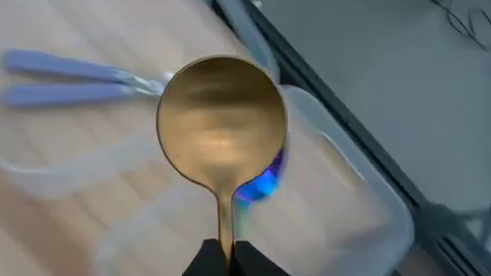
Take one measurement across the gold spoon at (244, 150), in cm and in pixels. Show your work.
Actual size ≈ 3.4 cm
Edges: (189, 179), (286, 129)
Apparent size = √((286 - 189)² + (179 - 129)²) = 109 px
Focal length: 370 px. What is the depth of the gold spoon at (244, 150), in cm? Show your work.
Depth = focal length · actual size / apparent size = 370 · 3.4 / 109 = 11.5 cm
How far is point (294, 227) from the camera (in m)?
0.32
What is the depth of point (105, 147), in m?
0.28
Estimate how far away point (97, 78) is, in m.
0.29
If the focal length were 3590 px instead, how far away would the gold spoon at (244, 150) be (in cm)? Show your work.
Depth = focal length · actual size / apparent size = 3590 · 3.4 / 109 = 112.0 cm
